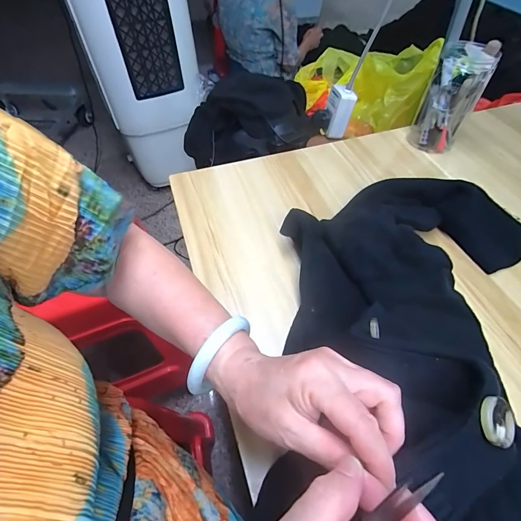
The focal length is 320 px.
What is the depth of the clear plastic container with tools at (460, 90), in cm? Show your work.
Endpoints: (477, 43), (430, 152)
Actual size ≈ 20.2 cm
Size in the image = sqrt((477 - 430)^2 + (152 - 43)^2) = 119 px
Distance = focal length * actual size / size in the image = 320 * 20.2 / 119 = 54.3 cm
